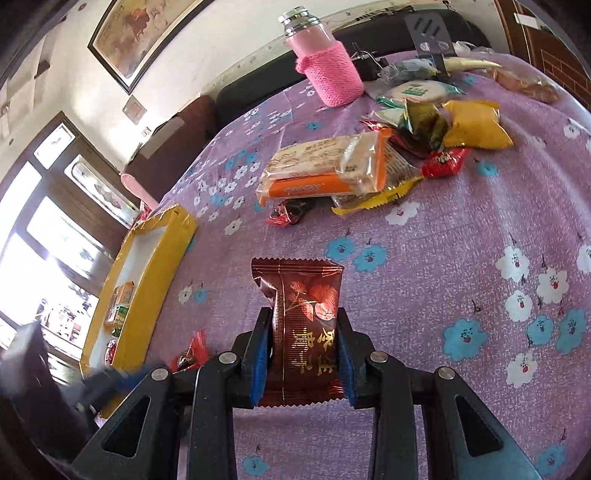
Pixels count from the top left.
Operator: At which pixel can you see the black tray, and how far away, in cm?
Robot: Not in frame
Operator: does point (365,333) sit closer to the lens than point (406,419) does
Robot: No
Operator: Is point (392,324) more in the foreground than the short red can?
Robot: Not in the image
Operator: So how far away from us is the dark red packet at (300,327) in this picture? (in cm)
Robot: 9.8 centimeters
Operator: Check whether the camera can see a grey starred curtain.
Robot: No
